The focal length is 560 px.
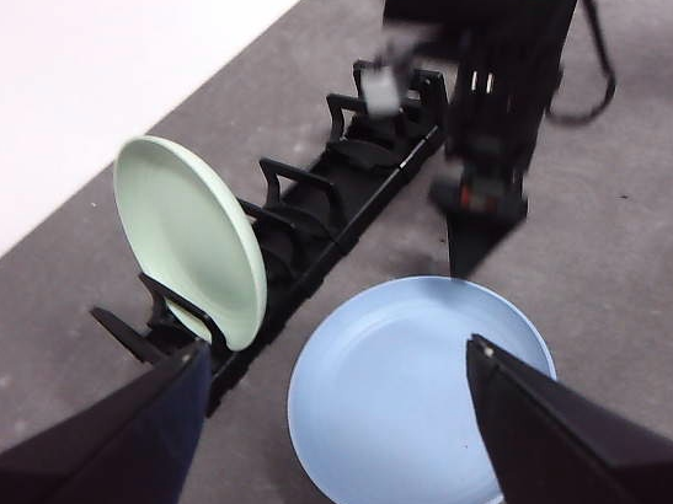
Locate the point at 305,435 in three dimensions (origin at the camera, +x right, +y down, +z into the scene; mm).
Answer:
(-23, 140, 429)

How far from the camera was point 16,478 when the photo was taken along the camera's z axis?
0.221 ft

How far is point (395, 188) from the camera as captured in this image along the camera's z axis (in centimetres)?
58.6

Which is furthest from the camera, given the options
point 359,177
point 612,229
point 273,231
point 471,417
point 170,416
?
point 359,177

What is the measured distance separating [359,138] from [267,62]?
31.6 cm

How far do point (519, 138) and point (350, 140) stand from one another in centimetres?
29.2

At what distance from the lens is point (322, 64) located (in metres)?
0.814

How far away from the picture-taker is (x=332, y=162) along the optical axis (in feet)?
2.100

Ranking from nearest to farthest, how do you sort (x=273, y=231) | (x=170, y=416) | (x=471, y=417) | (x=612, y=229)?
1. (x=170, y=416)
2. (x=471, y=417)
3. (x=612, y=229)
4. (x=273, y=231)

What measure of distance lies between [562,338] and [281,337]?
24.0 centimetres

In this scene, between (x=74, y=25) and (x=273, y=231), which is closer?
(x=273, y=231)

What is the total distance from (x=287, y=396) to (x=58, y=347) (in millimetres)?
277

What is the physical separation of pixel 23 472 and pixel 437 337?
1.345 feet

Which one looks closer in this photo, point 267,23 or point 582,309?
point 582,309

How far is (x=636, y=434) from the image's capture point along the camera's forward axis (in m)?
0.086

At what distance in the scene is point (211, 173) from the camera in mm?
412

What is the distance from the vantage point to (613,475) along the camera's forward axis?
0.076 metres

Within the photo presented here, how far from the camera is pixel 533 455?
0.323 feet

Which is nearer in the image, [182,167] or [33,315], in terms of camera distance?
[182,167]

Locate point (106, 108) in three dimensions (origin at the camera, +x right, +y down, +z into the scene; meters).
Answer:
(-0.322, -0.201, 0.783)

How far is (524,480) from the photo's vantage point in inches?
4.03

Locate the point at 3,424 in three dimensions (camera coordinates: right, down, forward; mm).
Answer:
(-320, 166, 543)

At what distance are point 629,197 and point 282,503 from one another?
15.31 inches
